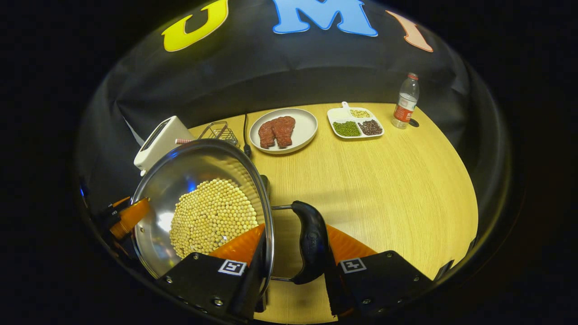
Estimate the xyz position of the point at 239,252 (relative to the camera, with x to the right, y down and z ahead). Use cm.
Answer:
(-3.6, 6.9, 8.1)

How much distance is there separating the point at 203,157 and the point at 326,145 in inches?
11.80

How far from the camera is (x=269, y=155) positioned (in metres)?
0.39

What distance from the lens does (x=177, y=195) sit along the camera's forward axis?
0.20 m

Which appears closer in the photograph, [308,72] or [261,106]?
[308,72]

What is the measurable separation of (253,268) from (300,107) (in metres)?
0.55

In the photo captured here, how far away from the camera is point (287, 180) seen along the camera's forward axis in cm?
33.4

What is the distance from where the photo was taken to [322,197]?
11.54 inches

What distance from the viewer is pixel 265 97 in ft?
1.55

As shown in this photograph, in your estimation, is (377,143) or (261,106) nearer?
(377,143)

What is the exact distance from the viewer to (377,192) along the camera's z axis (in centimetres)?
26.9

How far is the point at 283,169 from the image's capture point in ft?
1.16

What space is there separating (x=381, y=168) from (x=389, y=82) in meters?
0.41

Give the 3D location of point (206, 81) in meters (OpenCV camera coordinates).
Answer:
(-0.302, -0.348, 0.375)

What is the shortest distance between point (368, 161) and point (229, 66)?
0.54 metres

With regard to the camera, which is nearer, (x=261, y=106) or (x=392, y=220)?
(x=392, y=220)

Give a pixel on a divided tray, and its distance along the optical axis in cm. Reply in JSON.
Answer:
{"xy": [356, 122], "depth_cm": 39.0}

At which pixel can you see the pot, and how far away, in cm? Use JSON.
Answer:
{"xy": [181, 181], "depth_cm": 19.8}

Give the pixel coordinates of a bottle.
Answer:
(406, 102)

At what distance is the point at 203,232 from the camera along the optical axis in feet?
0.52
